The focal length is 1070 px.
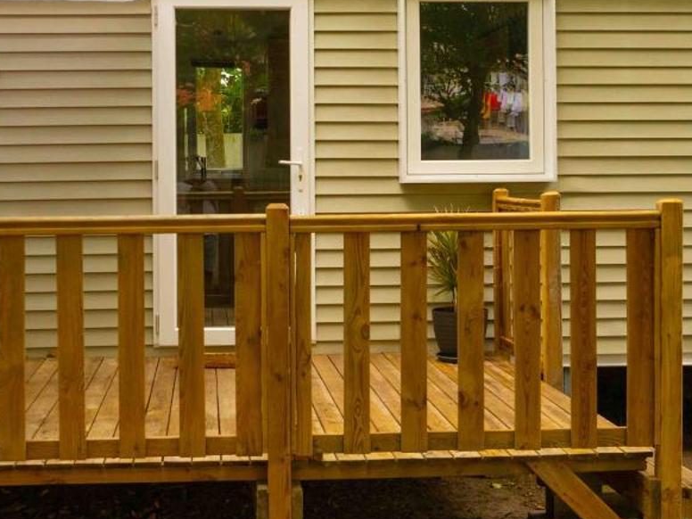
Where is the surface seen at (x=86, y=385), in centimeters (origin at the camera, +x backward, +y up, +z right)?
(-419, -49, -102)

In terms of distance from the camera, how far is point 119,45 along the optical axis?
5.30 meters

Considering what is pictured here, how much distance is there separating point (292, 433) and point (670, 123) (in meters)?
3.19

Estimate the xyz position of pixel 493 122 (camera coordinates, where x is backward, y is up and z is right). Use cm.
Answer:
(-556, 72, 76)

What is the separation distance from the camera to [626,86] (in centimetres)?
565

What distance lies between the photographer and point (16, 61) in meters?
5.29

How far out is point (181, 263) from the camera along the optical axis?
11.0ft

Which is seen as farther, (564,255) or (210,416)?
(564,255)

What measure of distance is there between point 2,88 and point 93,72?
0.47m

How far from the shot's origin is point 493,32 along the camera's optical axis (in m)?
5.56

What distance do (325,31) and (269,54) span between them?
1.02 feet

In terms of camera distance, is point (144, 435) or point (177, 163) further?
point (177, 163)

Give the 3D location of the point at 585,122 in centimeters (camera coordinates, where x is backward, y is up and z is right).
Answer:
(-563, 72, 125)

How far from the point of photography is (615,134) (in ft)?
18.6

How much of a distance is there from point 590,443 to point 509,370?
3.39 ft

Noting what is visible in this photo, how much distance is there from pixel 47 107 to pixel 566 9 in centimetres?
273

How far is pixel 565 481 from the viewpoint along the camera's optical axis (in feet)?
11.9

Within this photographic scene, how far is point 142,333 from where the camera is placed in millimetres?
3365

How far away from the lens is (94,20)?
5269 mm

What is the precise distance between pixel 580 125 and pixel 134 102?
2322mm
